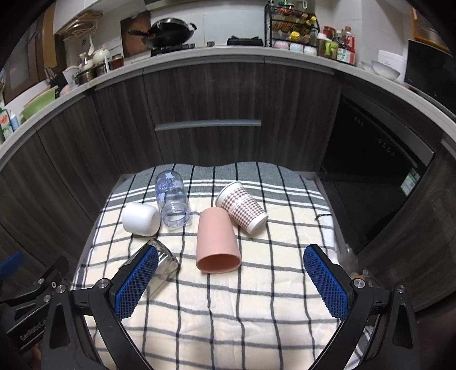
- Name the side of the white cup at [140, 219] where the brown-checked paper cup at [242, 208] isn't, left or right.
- left
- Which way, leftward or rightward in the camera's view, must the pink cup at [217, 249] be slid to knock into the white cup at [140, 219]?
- leftward
